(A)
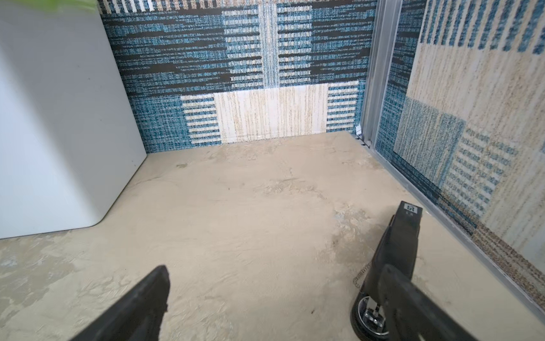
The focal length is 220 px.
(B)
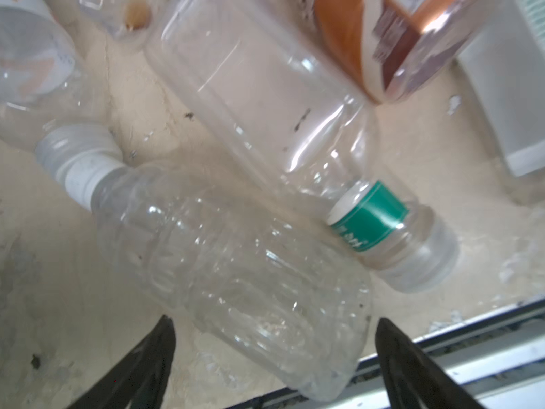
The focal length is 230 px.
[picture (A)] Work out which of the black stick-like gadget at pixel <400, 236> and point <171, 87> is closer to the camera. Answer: the black stick-like gadget at pixel <400, 236>
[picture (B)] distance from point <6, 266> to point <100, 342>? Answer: roughly 9.9 centimeters
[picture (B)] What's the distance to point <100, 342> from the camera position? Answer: roughly 17.0 centimeters
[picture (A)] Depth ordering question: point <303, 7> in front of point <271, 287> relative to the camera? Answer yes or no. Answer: no
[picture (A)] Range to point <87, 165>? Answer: roughly 29.1 centimeters
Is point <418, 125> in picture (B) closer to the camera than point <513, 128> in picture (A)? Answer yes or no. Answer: yes
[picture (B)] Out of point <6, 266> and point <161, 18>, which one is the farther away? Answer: point <6, 266>
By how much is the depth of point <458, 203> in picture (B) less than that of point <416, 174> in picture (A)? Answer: 26.5 centimeters
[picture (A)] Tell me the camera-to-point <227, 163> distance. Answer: roughly 42.4 centimeters
